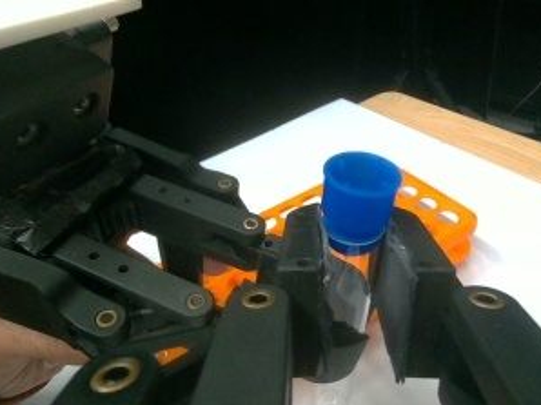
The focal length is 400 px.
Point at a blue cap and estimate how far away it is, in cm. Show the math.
Position in the image: (362, 177)
Edge pixels: (357, 254), (363, 152)
Apparent span = √((363 - 357)² + (254 - 152)²) = 102 px
True span ≈ 2.0 cm
Depth = focal length · true span / apparent span = 400 · 2.0 / 102 = 7.8 cm
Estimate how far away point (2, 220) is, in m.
0.113
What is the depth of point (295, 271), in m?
0.065
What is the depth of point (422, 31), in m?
1.439
